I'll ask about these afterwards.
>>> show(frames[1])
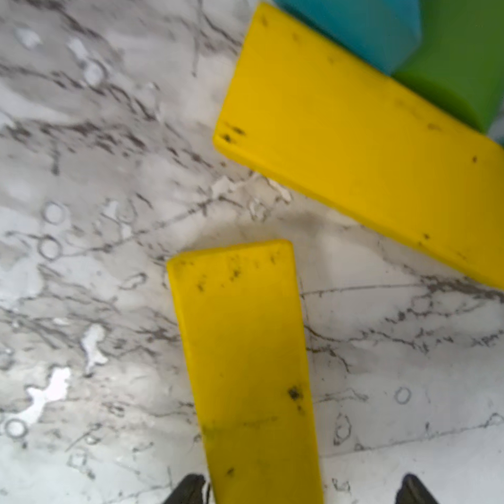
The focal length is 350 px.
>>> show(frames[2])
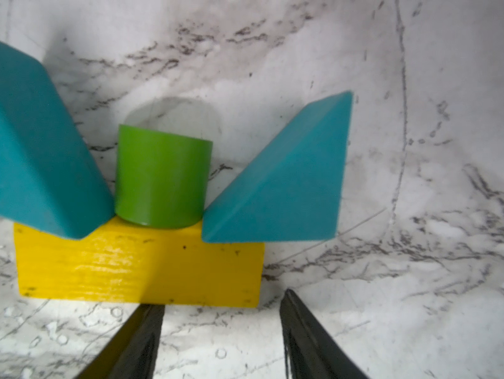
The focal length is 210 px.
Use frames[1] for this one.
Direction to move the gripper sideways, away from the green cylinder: left.
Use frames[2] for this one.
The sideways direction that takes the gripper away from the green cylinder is right.
